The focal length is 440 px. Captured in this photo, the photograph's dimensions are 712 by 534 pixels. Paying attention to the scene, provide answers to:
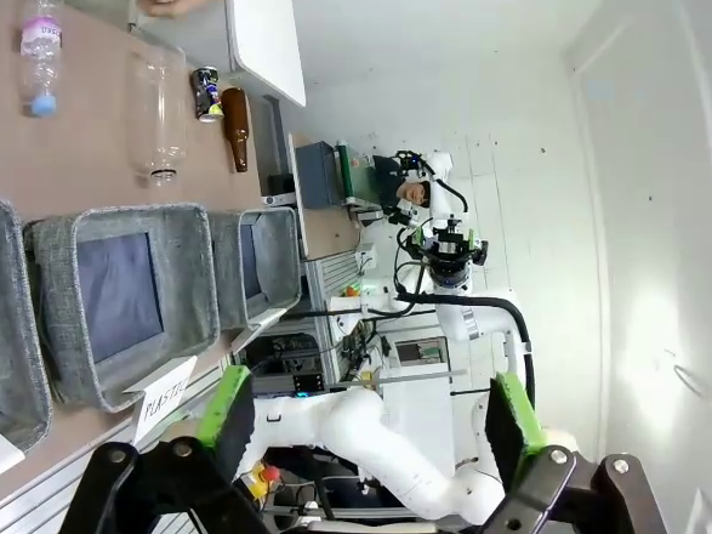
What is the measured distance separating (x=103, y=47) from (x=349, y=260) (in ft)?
8.139

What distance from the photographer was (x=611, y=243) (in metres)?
3.226

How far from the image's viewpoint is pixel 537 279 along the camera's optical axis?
3587mm

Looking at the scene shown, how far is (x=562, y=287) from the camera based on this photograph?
11.639 ft

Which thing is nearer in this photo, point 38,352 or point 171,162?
point 38,352

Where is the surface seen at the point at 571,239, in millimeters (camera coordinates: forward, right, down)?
(3475, 1857, -237)

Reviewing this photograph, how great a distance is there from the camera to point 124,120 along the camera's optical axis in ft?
1.952

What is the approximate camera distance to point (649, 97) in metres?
2.236

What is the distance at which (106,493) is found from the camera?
7.3 centimetres

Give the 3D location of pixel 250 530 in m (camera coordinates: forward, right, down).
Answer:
(0.071, -0.020, 0.050)

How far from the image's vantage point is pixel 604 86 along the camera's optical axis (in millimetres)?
2740

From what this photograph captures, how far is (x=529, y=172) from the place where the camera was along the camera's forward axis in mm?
3475

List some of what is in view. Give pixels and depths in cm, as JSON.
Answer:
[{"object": "dark can", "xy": [206, 94], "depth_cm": 79.7}]

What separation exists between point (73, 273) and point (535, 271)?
3697mm

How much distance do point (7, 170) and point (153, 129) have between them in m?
0.320

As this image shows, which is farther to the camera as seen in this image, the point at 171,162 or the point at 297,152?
the point at 297,152

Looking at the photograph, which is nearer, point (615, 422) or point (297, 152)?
point (297, 152)

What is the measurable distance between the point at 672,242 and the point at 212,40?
112.08 inches
